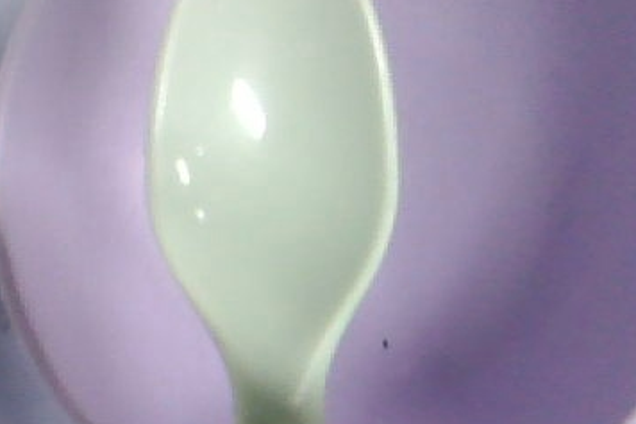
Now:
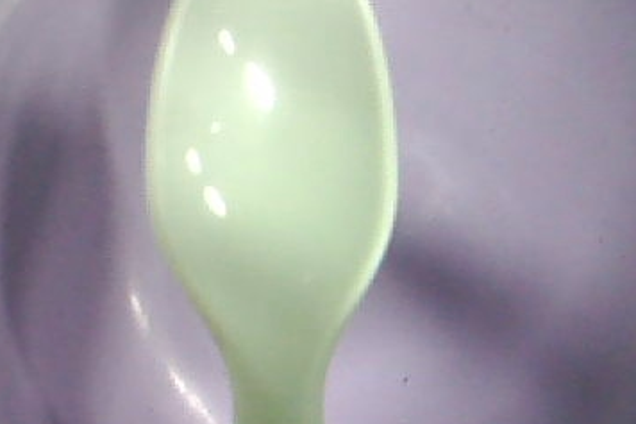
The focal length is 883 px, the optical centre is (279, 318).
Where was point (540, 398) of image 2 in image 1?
[454, 307]
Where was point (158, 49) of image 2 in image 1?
[159, 15]
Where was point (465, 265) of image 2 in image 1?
hidden
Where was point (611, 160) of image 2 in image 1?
[499, 119]
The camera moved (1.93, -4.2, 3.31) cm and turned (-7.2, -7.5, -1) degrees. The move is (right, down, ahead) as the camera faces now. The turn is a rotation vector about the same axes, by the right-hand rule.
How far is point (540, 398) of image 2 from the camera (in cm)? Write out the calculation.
In image 1: (454, 307)
Lens distortion: small
With the camera's turn undone = (454, 307) rotated by (7.2, 7.5, 1) degrees = (582, 197)
Disparity in y = 197 - 398 = -201 px
Pixels from centre = 197 - 318 = -121 px
Depth = (focal length * move down - pixels from centre * move ahead) / disparity = (883 * (-4.2) - (-121) * 3.31) / (-201) = (-3708.6 - (-400.51)) / (-201) = -3308.09 / (-201) = 16.5 cm
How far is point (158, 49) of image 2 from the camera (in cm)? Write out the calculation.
In image 1: (159, 15)
Lens distortion: small
With the camera's turn undone = (159, 15) rotated by (7.2, 7.5, 1) degrees = (279, -113)
Disparity in y = -113 - 49 = -162 px
Pixels from centre = -113 - 318 = -431 px
Depth = (focal length * move down - pixels from centre * move ahead) / disparity = (883 * (-4.2) - (-431) * 3.31) / (-162) = (-3708.6 - (-1426.61)) / (-162) = -2281.99 / (-162) = 14.1 cm
